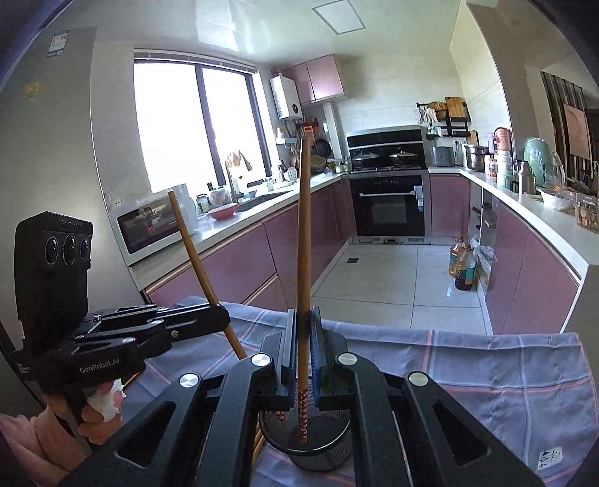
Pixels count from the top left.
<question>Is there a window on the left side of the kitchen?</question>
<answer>Yes, there is a bright window on the left wall.</answer>
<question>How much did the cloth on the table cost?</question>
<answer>Can't tell from the photo.</answer>
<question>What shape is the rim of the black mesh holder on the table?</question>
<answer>Round</answer>
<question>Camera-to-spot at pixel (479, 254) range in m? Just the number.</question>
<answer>1.19</answer>
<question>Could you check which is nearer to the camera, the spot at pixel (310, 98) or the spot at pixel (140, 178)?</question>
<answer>spot at pixel (140, 178)</answer>
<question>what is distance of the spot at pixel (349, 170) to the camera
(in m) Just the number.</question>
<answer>2.42</answer>
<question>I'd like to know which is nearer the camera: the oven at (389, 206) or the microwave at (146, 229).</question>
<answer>microwave</answer>
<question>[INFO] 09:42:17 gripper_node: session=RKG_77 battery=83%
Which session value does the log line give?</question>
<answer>The log line gives the session as RKG_77.</answer>
